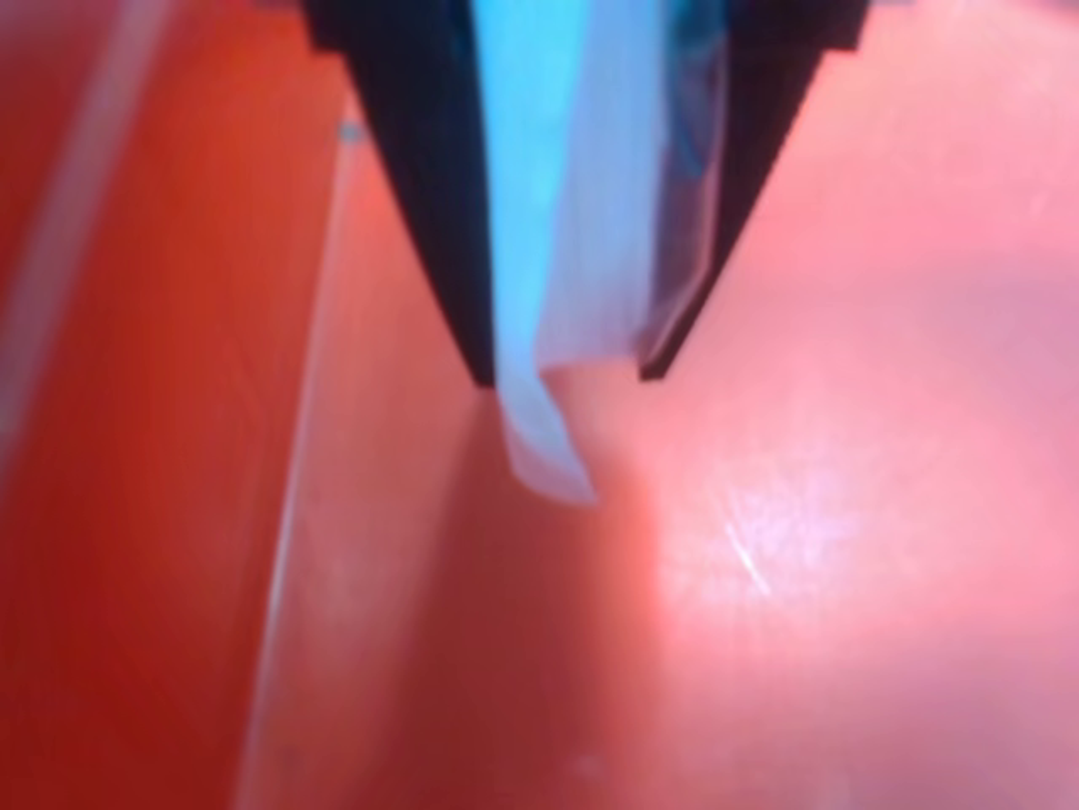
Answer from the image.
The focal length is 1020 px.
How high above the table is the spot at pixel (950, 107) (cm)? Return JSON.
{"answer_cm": 0.0}

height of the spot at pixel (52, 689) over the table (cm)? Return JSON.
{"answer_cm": 4.2}

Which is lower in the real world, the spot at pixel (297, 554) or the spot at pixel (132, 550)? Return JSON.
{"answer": "spot at pixel (297, 554)"}

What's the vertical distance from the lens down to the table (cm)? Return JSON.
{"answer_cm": 12.6}

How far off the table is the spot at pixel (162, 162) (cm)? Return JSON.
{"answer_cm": 4.8}

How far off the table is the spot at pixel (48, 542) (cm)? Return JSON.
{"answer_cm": 4.8}

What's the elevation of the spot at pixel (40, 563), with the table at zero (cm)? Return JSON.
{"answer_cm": 4.8}

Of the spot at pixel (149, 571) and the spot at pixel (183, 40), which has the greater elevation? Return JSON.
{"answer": "spot at pixel (183, 40)"}

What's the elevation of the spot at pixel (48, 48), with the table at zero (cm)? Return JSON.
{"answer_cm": 7.0}

